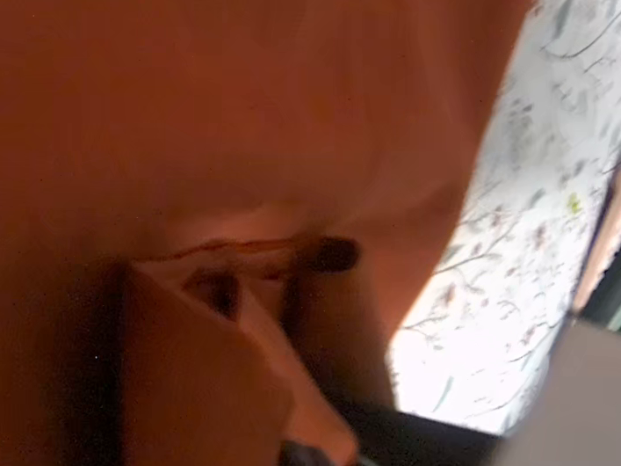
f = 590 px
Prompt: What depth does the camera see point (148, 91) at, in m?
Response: Around 0.106 m.

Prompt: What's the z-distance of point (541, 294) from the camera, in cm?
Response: I'd say 48.9 cm.

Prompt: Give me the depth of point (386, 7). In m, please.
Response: The camera is 0.169 m from point (386, 7).

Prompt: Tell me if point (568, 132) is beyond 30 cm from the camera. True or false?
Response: True.

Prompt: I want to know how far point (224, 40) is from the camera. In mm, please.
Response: Its depth is about 119 mm.

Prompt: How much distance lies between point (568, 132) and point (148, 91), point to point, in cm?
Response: ~38.7 cm

